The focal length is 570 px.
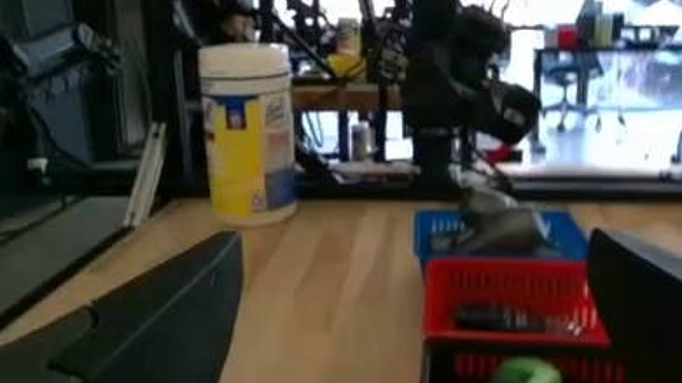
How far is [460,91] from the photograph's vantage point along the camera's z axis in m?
0.57

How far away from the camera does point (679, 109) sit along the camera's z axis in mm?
3824

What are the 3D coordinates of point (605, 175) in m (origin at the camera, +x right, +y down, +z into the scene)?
(0.377, -0.022, 0.787)

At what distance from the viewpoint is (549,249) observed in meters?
0.47

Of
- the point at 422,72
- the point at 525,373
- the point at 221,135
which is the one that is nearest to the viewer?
the point at 525,373

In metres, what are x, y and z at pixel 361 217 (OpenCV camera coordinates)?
(0.027, 0.032, 0.716)

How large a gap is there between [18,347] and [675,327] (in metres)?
0.09

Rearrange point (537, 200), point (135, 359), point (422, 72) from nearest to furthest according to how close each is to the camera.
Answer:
point (135, 359), point (422, 72), point (537, 200)

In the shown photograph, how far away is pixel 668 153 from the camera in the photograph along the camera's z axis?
3.32 meters

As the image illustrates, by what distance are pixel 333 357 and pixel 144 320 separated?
38.0 centimetres

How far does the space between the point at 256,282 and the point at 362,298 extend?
10.9cm

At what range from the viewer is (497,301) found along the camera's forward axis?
45.2 cm

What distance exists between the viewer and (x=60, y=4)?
341.1cm

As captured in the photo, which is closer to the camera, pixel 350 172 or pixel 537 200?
pixel 537 200

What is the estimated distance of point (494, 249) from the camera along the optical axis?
0.46 metres

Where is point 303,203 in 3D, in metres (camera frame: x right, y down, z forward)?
(-0.049, 0.016, 0.776)

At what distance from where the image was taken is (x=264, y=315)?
0.50 meters

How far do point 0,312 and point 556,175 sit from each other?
2.232 feet

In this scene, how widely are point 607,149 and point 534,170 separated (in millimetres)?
3024

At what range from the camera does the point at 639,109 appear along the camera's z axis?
3923 mm

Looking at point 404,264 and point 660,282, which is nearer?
point 660,282

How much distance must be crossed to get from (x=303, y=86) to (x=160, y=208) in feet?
3.67

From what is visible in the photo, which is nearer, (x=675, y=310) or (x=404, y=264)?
(x=675, y=310)
